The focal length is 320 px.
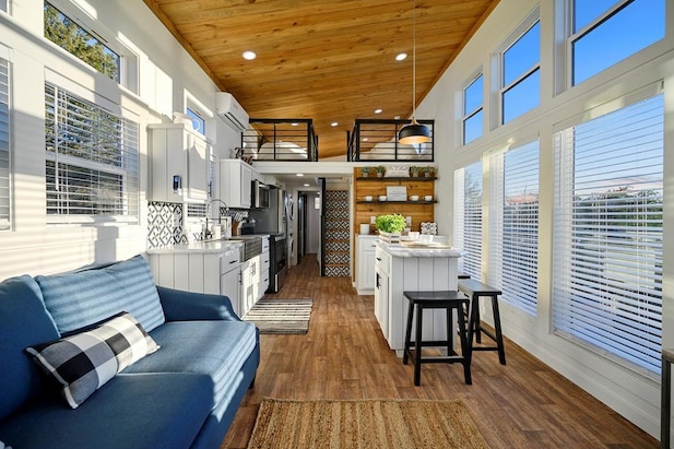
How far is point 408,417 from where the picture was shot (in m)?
1.97

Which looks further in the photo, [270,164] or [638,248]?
[270,164]

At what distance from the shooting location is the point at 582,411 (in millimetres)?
2062

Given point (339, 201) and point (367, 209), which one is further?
point (339, 201)

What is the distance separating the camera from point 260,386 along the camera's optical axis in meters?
2.34

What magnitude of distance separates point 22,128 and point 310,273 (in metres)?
5.91

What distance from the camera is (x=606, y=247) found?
2194 mm

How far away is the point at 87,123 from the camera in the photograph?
2.23 m

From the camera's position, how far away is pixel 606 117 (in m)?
2.18

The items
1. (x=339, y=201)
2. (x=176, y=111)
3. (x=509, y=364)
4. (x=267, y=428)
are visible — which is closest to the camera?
(x=267, y=428)

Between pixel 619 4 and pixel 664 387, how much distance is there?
7.92 feet

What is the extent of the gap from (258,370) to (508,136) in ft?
11.0

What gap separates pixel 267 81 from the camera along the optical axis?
4.74m

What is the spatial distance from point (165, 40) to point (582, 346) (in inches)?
179

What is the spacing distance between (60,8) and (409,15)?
333cm

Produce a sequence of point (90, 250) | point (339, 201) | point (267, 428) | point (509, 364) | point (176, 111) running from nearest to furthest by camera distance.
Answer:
point (267, 428), point (90, 250), point (509, 364), point (176, 111), point (339, 201)

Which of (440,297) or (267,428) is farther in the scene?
(440,297)

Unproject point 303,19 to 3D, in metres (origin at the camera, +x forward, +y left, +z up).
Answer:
(3.41, 0.37, 2.23)

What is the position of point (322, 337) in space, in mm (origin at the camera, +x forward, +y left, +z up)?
(3345, 152, -1186)

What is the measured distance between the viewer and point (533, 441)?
5.82 feet

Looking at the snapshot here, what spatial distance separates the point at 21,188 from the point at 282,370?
6.78 feet

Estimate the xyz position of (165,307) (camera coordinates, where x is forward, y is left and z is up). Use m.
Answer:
(2.23, 1.21, -0.59)

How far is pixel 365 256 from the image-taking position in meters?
5.28
